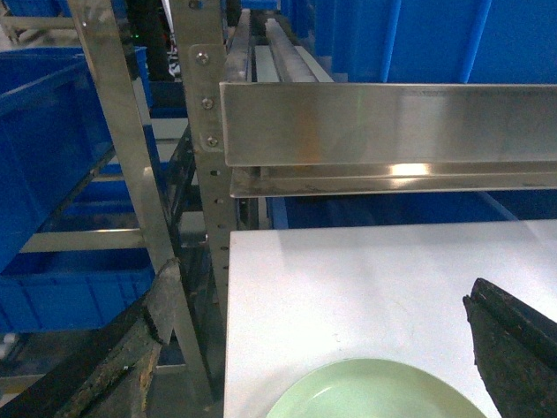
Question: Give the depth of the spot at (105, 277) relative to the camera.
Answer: Estimated at 75.6 cm.

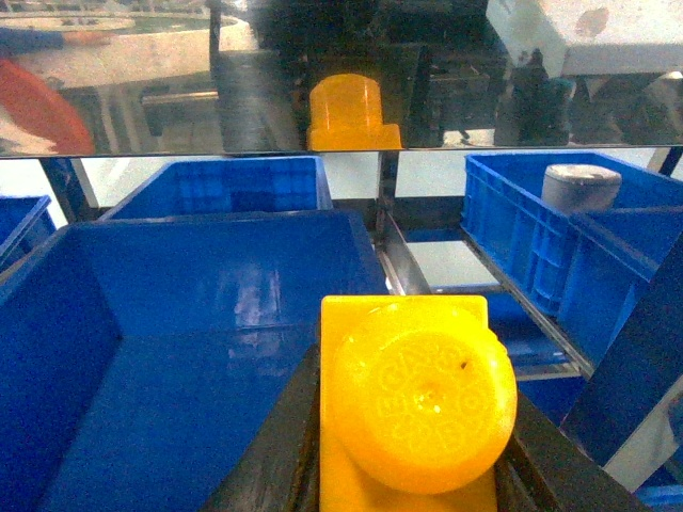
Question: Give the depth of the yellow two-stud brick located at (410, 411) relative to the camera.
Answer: Estimated at 6.3 cm.

